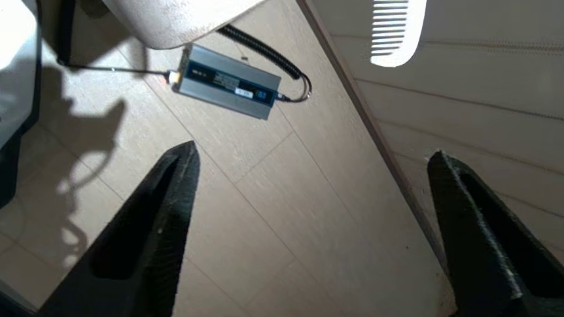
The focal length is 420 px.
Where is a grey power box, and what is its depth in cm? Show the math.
Pixel: (220, 81)
Edge pixels: (180, 66), (276, 99)
Size in the image = sqrt((276 - 180)**2 + (99 - 66)**2) = 102 px
Real size ~ 22.6 cm
Depth = focal length * real size / size in the image = 420 * 22.6 / 102 = 93.1 cm
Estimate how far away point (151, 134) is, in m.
0.883
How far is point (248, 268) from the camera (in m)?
1.063
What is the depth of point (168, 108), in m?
0.883
